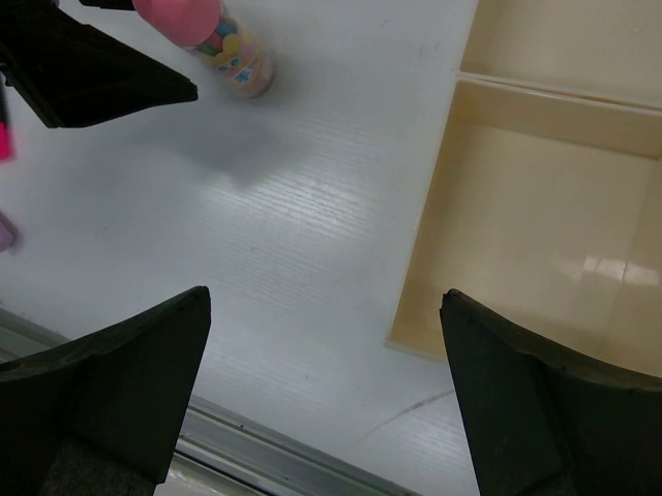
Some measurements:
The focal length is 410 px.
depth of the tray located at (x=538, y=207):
290mm.
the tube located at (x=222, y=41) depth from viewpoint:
262mm.
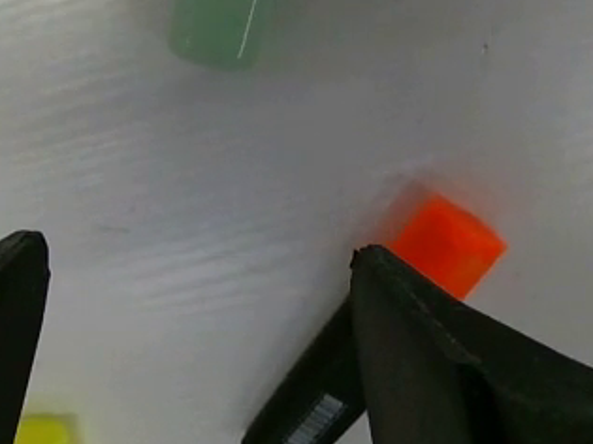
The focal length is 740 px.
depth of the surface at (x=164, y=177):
211mm.
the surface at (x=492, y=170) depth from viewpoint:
214mm.
